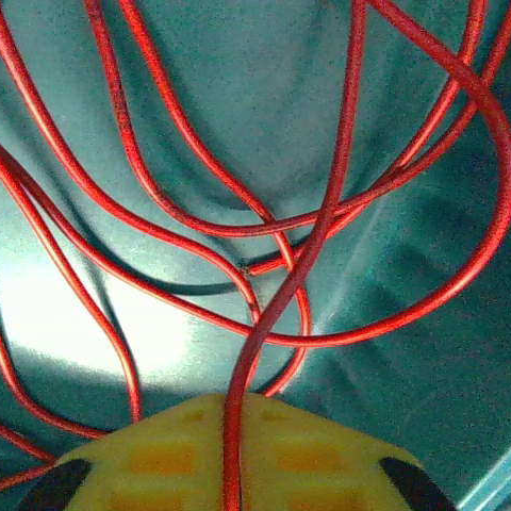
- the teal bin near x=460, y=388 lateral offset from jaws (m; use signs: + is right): 0.054
